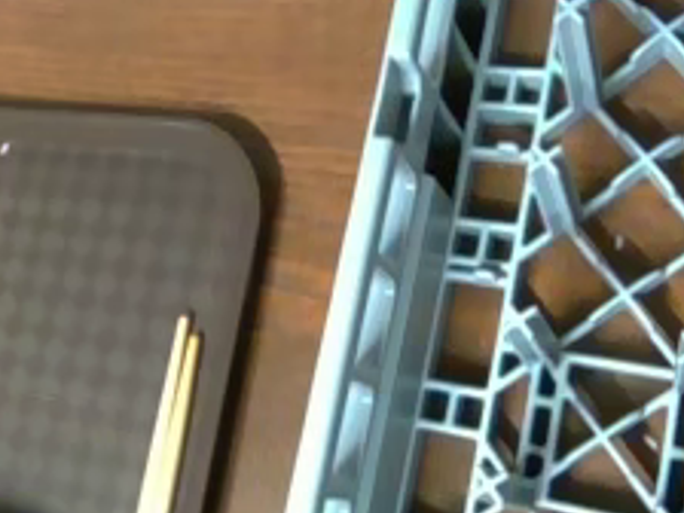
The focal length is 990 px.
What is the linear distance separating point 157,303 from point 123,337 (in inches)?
0.89

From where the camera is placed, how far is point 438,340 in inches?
15.96

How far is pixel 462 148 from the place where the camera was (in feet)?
1.36

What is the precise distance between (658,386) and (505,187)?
0.10 meters

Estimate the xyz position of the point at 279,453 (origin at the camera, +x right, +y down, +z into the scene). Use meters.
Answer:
(-0.027, 0.083, 0.421)

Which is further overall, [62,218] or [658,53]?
[62,218]

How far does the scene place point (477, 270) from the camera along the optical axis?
0.40 m

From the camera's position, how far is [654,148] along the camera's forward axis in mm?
391

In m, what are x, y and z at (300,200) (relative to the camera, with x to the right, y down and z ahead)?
(-0.020, -0.026, 0.450)

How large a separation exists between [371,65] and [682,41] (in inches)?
5.19

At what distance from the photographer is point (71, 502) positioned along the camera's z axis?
443mm

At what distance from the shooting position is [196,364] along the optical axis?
438mm

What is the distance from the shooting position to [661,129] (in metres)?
0.41

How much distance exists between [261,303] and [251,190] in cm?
5.2

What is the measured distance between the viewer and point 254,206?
44.8cm

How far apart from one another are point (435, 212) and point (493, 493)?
108mm

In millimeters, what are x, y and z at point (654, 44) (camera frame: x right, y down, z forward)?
(121, -83, 400)

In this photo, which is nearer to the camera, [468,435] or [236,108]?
[468,435]

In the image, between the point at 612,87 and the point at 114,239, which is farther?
the point at 114,239

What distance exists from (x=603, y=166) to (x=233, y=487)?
203 mm

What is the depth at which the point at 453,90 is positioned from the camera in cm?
41.0
